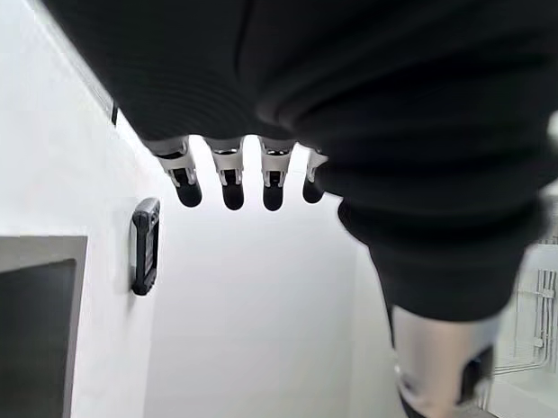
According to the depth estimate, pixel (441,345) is 7 centimeters from the camera.
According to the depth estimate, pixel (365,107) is 6 centimeters from the camera.
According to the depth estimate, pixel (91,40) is 7 centimeters from the camera.
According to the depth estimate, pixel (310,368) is 90 centimeters from the camera.
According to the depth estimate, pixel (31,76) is 19 centimeters from the camera.
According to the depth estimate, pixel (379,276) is 8 centimeters from the camera.
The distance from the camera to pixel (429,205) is 6 centimeters.
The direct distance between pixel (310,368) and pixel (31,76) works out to 97 centimeters.
